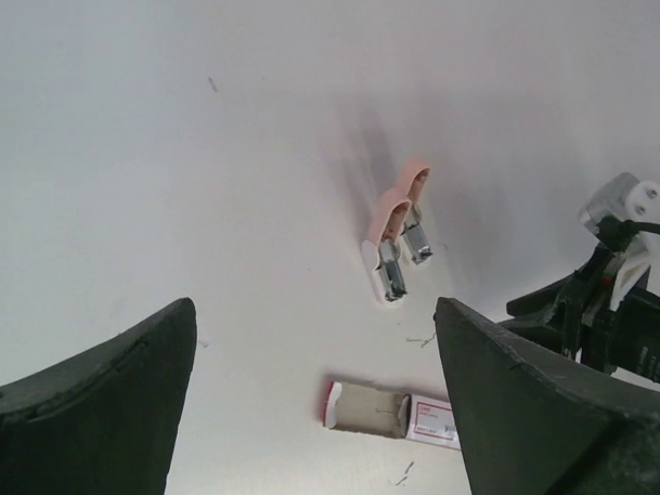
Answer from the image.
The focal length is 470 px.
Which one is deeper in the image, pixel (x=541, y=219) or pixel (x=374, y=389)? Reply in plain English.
pixel (x=541, y=219)
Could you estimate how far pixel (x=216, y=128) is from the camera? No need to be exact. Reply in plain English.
Roughly 39 centimeters.
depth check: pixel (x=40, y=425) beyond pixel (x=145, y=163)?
no
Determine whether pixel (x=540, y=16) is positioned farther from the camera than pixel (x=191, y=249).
yes
